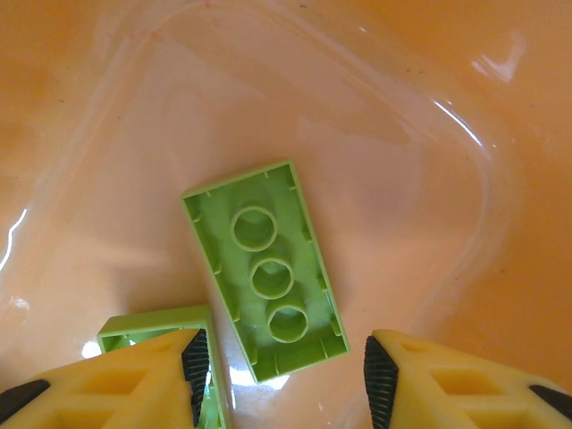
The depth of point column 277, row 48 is 3.8 inches.
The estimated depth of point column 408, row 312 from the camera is 4.8 inches.
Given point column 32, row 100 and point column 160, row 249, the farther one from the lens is point column 160, row 249.
